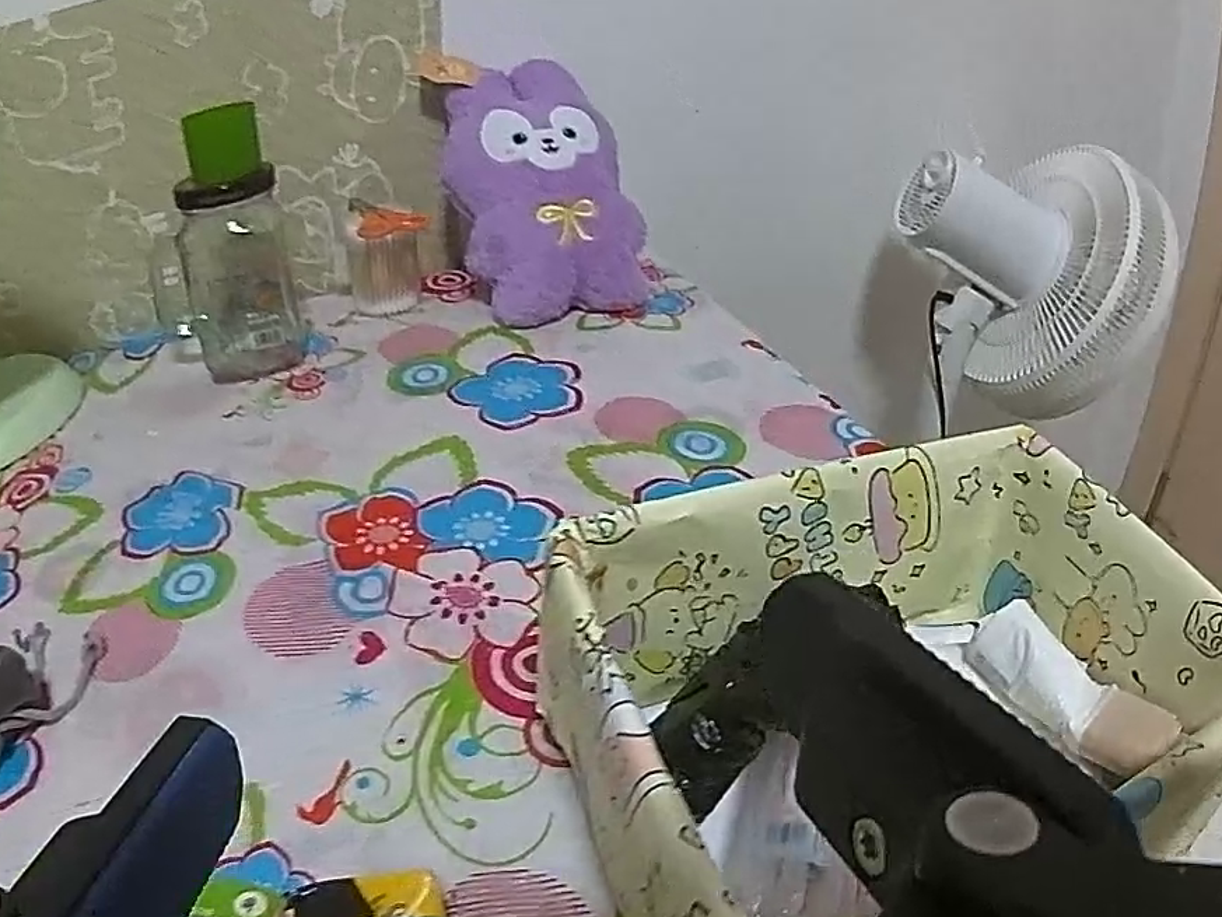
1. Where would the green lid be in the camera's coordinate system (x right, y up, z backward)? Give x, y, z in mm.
(-239, 221, -487)
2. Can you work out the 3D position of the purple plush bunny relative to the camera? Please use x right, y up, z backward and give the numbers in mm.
(-26, 173, -596)
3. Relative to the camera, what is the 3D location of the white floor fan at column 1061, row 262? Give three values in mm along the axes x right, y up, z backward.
(439, 205, -706)
